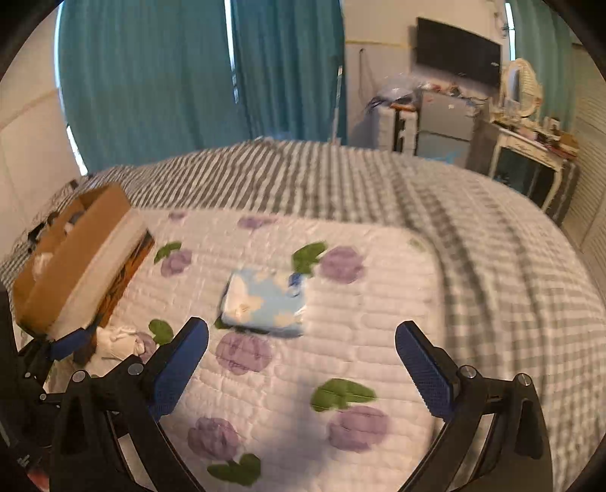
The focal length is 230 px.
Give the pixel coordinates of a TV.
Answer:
(458,62)

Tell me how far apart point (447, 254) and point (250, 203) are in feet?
0.844

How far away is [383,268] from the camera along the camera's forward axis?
8.67 inches

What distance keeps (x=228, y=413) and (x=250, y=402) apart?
0.073 feet

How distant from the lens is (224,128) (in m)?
1.604

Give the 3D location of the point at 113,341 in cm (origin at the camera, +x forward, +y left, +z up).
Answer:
(16.3, 18.8, -8.7)

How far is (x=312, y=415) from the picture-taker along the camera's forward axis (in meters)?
0.151

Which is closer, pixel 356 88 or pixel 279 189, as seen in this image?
pixel 279 189

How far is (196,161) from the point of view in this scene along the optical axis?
0.452 meters

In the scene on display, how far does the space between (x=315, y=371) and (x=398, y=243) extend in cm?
15.6

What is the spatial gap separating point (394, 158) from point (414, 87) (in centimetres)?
130.0

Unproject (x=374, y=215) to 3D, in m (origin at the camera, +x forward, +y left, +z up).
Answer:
(0.288, -0.093, 0.049)

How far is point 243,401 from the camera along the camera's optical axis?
0.161 m

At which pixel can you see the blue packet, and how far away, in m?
(265, 299), 0.198 m

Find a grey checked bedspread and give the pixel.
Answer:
(378, 181)

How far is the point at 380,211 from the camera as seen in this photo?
296 mm

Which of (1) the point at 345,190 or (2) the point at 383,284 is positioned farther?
(1) the point at 345,190

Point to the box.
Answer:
(75, 265)

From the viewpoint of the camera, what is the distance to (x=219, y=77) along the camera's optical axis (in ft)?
4.469

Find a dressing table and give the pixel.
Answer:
(525, 151)

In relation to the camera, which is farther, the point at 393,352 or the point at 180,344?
the point at 393,352

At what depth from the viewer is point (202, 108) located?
130.4 cm

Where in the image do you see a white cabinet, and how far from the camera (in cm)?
(393,125), 125.7 cm
